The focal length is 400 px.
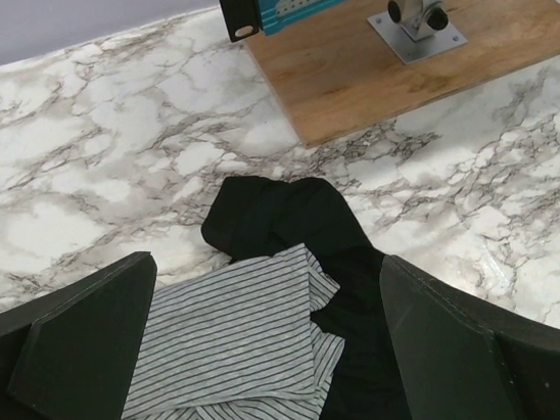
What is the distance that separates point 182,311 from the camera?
0.354m

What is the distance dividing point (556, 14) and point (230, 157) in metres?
0.506

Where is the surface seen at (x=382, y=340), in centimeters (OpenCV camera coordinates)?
(9.3, 11.9, 36.1)

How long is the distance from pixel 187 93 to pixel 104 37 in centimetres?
17.3

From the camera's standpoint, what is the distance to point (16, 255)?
0.419 meters

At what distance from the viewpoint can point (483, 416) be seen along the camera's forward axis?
73 millimetres

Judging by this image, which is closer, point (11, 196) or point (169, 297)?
point (169, 297)

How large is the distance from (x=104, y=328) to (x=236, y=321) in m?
0.258

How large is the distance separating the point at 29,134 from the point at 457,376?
0.556 m

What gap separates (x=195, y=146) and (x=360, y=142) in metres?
0.198

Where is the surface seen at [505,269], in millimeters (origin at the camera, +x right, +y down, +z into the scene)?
(230, 60, 406)

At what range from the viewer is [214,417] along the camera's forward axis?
32.8 cm

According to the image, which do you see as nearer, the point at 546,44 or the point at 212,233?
the point at 212,233

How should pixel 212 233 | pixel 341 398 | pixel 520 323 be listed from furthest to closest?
pixel 212 233 → pixel 341 398 → pixel 520 323

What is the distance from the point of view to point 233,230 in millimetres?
400

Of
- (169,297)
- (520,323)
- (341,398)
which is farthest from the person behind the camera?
(169,297)

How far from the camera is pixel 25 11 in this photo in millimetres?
516

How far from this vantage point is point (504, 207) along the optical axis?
1.440 ft

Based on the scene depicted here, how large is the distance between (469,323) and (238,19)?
223mm

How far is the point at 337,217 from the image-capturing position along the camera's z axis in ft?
1.344

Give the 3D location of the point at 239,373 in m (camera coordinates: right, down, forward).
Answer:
(-0.034, 0.138, 0.335)

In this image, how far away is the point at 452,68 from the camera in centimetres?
52.1

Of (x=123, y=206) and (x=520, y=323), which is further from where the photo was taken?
(x=123, y=206)
